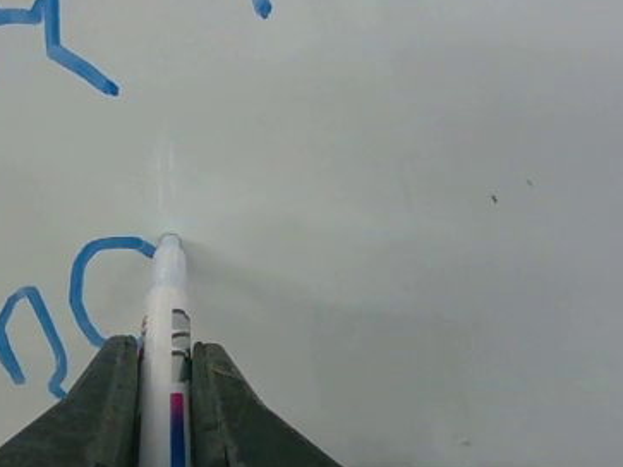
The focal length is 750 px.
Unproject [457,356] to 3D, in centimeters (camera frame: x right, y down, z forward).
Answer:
(4.0, 3.4, 21.6)

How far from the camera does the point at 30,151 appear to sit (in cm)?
16.7

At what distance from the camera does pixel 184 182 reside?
7.00 inches

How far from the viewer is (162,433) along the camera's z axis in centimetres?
11.3

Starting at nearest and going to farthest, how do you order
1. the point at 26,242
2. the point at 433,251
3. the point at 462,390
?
the point at 26,242 < the point at 433,251 < the point at 462,390

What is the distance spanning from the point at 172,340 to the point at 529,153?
10.0 cm

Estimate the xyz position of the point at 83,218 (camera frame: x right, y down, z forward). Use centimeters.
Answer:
(-5.6, -0.4, 17.8)

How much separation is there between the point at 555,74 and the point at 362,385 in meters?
0.095

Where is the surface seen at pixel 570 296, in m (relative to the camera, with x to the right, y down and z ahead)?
(0.068, 0.017, 0.213)

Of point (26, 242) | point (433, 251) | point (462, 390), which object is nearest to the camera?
point (26, 242)

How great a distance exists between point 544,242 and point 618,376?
5.5 cm

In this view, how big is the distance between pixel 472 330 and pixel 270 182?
0.240ft

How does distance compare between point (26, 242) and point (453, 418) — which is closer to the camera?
point (26, 242)

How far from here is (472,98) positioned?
181 mm

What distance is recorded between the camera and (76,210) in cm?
17.6

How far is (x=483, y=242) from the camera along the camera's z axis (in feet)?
0.657

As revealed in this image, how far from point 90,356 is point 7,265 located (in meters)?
0.035

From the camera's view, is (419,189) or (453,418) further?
(453,418)

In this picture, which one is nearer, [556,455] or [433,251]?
[433,251]

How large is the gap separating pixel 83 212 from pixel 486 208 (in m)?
0.100

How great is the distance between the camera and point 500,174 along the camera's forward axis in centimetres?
19.1

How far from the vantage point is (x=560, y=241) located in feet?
0.668

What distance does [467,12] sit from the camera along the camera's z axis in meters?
0.171
